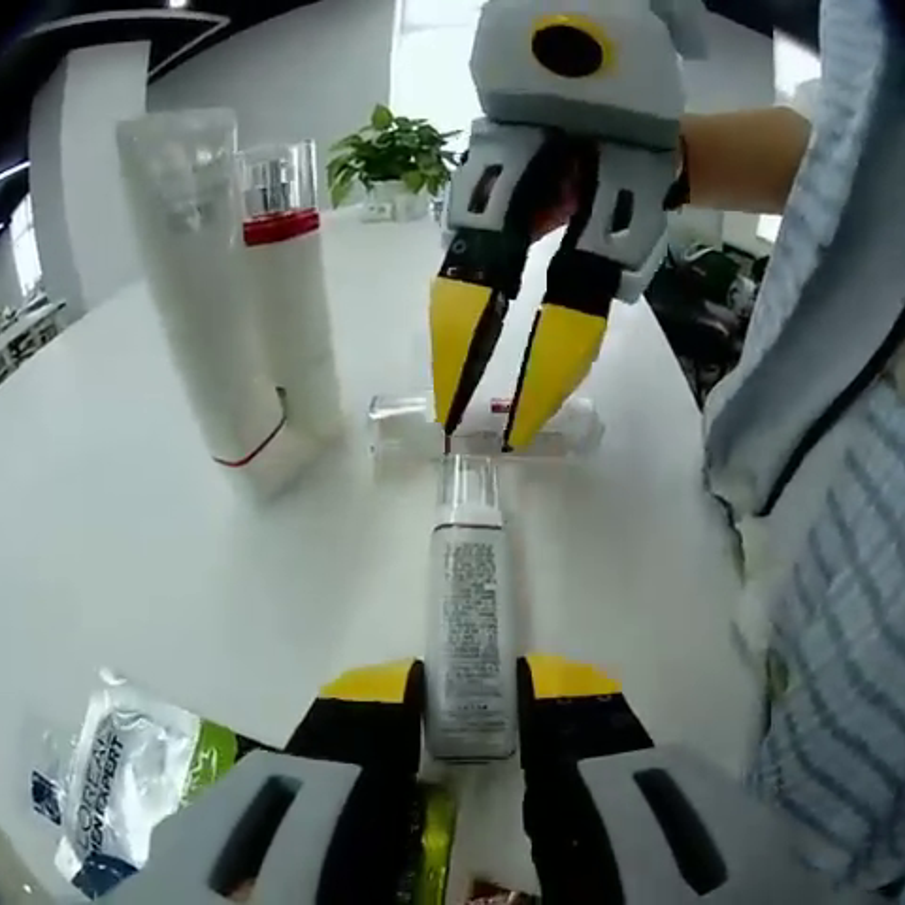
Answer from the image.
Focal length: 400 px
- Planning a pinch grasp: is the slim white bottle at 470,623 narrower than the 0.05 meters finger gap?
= yes
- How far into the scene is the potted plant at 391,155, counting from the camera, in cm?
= 85.2
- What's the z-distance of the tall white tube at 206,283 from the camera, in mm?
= 110
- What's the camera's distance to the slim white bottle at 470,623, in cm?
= 11.7
